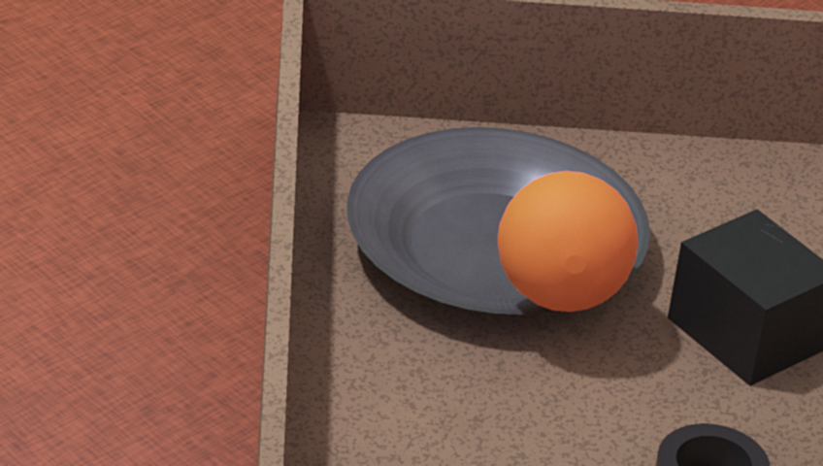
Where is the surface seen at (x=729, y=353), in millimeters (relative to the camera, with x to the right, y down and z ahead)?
(141, 54, 1257)

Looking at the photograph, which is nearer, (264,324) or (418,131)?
(264,324)

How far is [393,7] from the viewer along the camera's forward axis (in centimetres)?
135.3

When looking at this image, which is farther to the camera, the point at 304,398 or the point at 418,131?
the point at 418,131

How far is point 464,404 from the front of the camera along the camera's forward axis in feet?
4.03

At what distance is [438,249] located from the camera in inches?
51.36

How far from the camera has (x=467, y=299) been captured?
1.26 m

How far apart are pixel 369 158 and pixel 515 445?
0.21 meters

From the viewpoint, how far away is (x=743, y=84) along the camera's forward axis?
4.533 ft

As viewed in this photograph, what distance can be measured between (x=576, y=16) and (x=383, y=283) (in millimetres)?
171

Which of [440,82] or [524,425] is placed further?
[440,82]

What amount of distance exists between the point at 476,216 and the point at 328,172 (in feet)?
0.25

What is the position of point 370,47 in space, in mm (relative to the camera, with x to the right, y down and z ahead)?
(-20, -90, 1367)

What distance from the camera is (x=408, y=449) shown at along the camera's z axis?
1202 mm

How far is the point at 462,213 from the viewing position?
1328 millimetres

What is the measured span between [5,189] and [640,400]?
0.32 m

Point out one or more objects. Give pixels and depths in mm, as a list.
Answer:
- plate (458, 209): 1330 mm

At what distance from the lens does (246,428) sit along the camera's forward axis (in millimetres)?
1208
